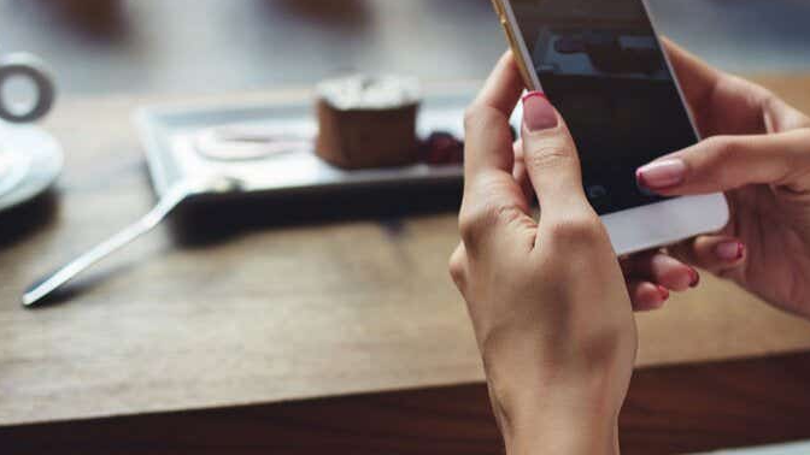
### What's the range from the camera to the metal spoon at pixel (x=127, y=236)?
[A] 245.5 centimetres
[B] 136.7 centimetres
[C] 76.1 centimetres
C

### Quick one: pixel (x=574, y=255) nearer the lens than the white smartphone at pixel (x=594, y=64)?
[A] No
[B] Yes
B

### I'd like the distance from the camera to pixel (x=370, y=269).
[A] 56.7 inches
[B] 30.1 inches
B

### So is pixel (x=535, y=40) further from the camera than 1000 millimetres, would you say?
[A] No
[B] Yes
A

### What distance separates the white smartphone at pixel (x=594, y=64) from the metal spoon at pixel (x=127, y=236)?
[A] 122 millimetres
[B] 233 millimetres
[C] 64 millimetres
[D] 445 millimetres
B

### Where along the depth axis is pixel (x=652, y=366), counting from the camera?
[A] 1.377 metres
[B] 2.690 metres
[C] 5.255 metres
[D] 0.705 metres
D

